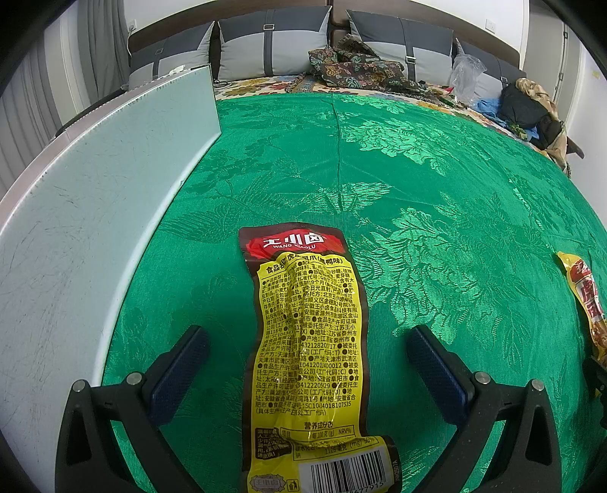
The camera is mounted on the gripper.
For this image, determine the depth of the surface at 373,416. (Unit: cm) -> I'd estimate 8.6 cm.
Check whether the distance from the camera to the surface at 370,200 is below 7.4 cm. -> No.
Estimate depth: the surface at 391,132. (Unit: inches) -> The depth is 10.1 in.
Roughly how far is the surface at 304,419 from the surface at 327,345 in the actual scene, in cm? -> About 3.3 cm apart.
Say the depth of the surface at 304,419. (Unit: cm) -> Depth: 7.4 cm.
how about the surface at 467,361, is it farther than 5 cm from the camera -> Yes.
